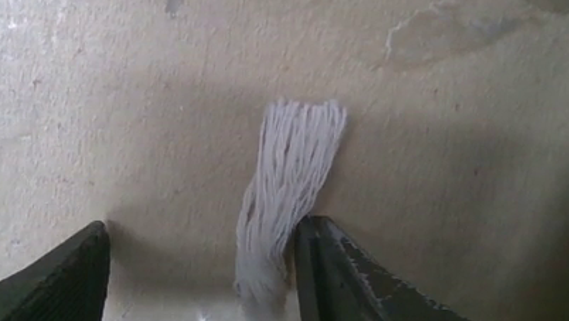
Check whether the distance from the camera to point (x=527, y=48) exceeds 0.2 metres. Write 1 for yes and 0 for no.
0

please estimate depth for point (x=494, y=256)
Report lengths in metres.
0.166 metres

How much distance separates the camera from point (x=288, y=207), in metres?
0.153 metres

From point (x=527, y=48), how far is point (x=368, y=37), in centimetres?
4.0 centimetres

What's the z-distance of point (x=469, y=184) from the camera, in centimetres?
16.0 centimetres

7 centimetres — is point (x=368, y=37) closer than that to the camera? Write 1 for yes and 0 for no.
0

